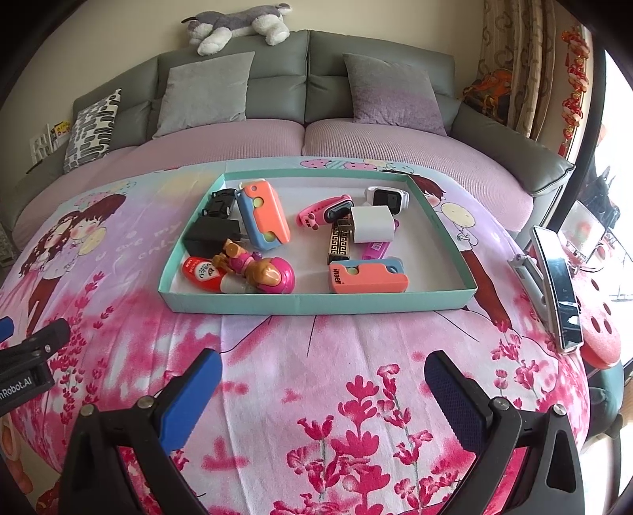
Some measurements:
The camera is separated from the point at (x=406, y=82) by 718 mm.
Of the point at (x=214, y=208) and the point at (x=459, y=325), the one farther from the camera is the point at (x=214, y=208).
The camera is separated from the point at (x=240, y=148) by 534 mm.
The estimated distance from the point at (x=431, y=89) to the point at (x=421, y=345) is 1144 mm.
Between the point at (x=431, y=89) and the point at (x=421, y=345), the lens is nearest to the point at (x=421, y=345).
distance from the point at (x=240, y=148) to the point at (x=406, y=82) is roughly 766 mm
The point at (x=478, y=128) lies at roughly 776 mm from the camera.
